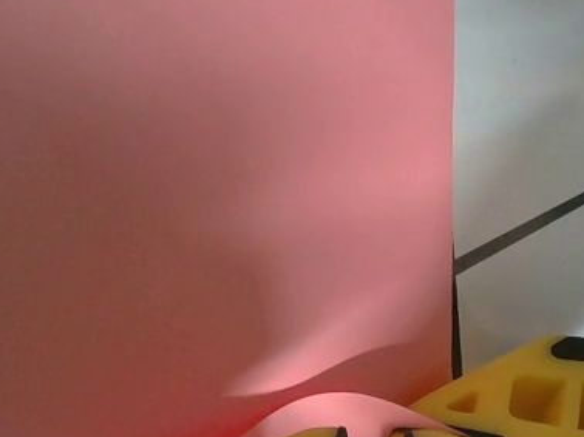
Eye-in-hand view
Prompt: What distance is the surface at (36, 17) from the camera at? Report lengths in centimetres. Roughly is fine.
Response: ~8 centimetres.

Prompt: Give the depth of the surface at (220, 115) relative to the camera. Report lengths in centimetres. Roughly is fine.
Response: ~10 centimetres.

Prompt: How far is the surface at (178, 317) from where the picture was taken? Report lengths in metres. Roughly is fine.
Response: ~0.10 metres.

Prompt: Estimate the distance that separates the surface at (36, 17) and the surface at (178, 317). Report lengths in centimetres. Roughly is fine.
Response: ~5 centimetres.

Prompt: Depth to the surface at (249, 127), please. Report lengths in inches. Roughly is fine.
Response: ~4 inches.

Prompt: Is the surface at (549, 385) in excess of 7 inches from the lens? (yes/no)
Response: No.

